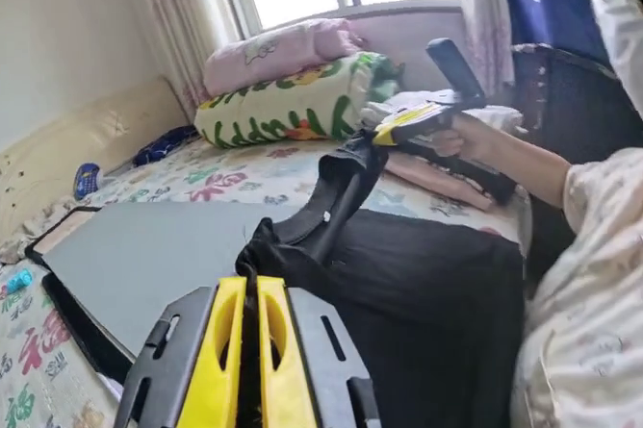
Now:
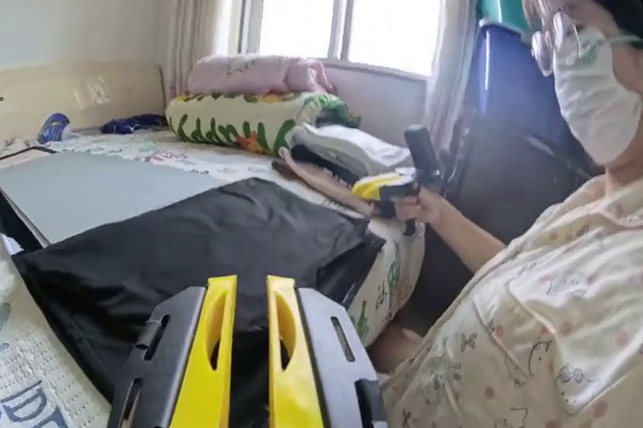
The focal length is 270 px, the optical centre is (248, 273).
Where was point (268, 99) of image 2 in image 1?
[305, 79]
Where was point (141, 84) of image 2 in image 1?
[155, 103]
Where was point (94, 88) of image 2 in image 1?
[110, 124]
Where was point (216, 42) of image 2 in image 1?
[215, 34]
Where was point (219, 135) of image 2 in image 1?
[264, 133]
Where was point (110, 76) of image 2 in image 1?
[120, 107]
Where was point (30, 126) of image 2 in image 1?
[62, 187]
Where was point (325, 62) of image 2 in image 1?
[343, 15]
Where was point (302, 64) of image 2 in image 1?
[329, 28]
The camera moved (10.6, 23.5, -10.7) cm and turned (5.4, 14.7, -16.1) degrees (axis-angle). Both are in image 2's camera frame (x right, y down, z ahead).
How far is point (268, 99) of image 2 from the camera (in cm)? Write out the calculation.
Same point in image 1: (305, 79)
Lens distortion: too large to triangulate
Estimated depth ≈ 138.5 cm
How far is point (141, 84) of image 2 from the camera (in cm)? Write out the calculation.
Same point in image 1: (155, 103)
Lens distortion: too large to triangulate
Estimated depth ≈ 253.7 cm
